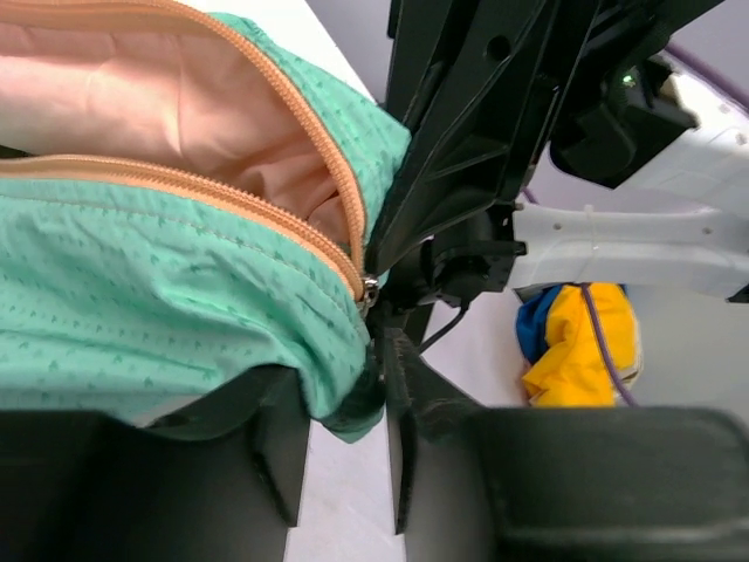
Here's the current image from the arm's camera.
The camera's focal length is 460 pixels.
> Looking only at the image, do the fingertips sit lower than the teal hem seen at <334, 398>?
no
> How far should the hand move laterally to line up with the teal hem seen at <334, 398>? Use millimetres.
left by 3
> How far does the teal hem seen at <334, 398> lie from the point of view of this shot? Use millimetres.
124
